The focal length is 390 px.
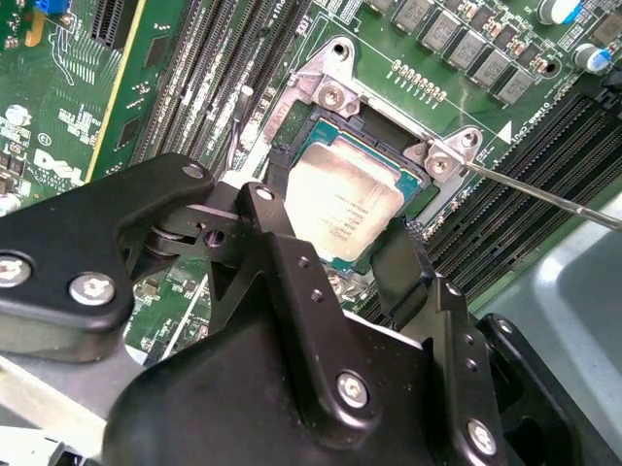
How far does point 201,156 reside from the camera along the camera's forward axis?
5.82 inches

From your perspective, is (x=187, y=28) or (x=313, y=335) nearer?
(x=313, y=335)

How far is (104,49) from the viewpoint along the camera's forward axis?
0.431 feet

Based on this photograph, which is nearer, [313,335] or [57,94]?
[313,335]

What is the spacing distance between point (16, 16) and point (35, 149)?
58mm

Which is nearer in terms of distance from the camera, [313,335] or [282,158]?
[313,335]

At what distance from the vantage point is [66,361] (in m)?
0.060

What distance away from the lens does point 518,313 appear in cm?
16.4

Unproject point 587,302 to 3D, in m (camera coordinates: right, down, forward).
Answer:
(0.104, 0.027, 0.143)

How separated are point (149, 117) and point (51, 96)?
3.9 centimetres

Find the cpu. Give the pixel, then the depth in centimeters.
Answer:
(342, 199), 14.7 centimeters

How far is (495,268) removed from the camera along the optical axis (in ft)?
0.548

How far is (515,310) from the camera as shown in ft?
0.546

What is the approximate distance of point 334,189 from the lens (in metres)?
0.145

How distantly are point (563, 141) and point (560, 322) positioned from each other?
0.069 meters

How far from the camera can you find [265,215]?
0.101m

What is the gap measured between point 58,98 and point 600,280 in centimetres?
21.4

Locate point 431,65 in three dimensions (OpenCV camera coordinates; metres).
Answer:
(0.041, -0.055, 0.127)

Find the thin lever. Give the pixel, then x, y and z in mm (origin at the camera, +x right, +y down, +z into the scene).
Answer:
(544, 197), at (62, -9, 101)
